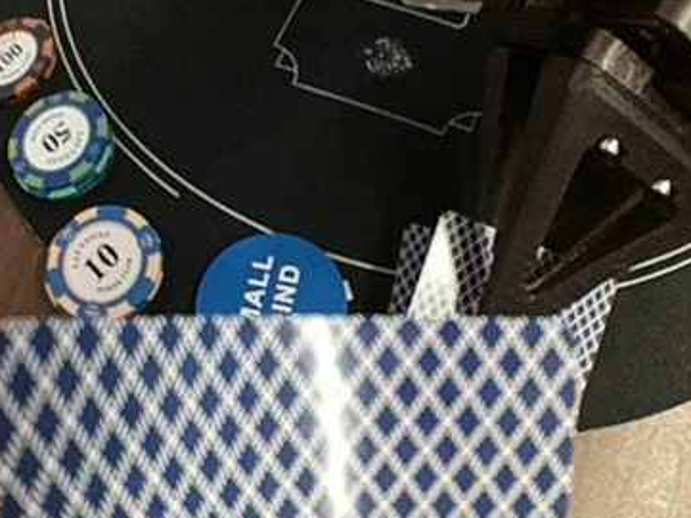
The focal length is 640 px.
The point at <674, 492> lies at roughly 7.6in from the camera.
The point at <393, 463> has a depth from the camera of 2.4in.
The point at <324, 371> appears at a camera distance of 2.4in.
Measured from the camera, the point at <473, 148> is 8.9in away.
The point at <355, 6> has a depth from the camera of 9.7in.
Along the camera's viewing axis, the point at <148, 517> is 2.1in out.
